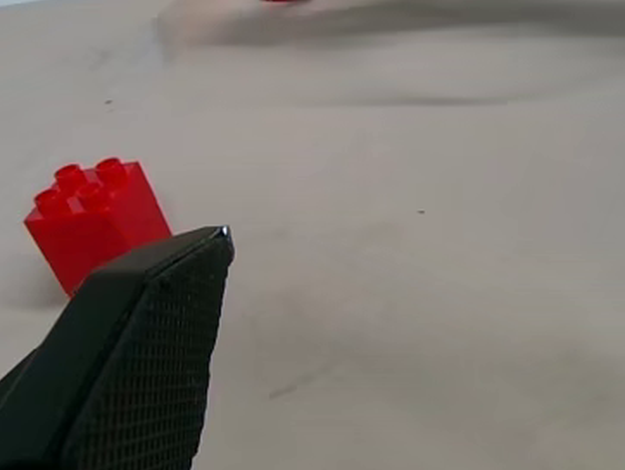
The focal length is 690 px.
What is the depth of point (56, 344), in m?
0.067
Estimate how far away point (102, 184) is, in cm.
22.6
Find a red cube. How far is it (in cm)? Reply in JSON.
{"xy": [99, 211], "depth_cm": 22.1}
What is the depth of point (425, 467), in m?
0.169
